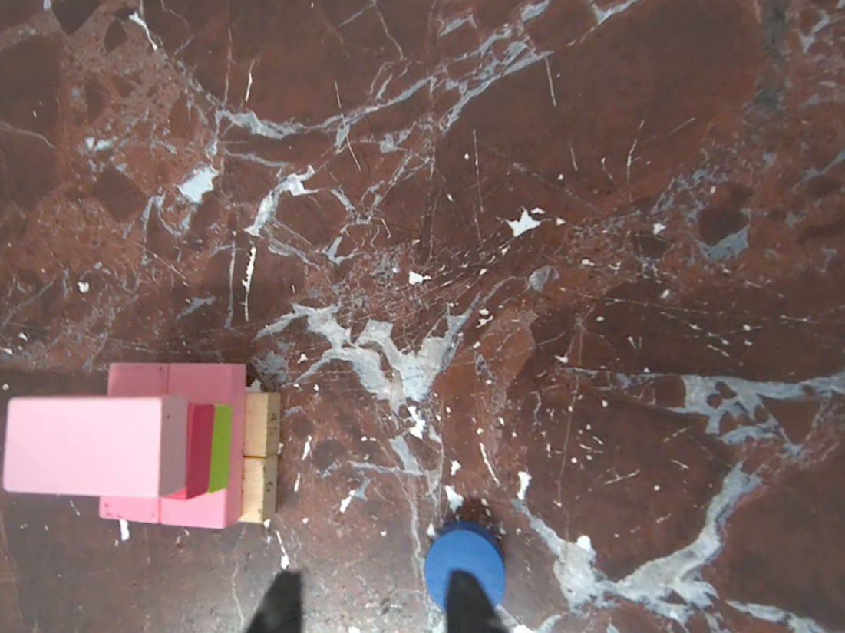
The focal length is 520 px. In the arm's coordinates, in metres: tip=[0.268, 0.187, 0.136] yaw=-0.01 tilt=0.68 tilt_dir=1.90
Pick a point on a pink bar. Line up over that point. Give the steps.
Pink bar: at (88, 446)
Going straight down, the gripper lands at: (443, 481)
Error right in the picture ≈ -0.106 m
Error up in the picture ≈ 0.019 m
Picture right, in the arm's axes = (cos(yaw), sin(yaw)) = (cos(-0.01), sin(-0.01)) = (1.000, -0.010)
Picture up, in the arm's axes = (-sin(yaw), cos(yaw)) = (0.010, 1.000)
Move = error right × picture right + error up × picture up = -0.106 × (1.000, -0.010) + 0.019 × (0.010, 1.000) = (-0.106, 0.020) m
Target = tip + move = (0.268, 0.187) + (-0.106, 0.020) = (0.162, 0.207) m
Distance to move = √((-0.106)² + 0.020²) = 0.108 m
Lined up already (within 0.02 m)? 0.108 ≥ 0.02, so no
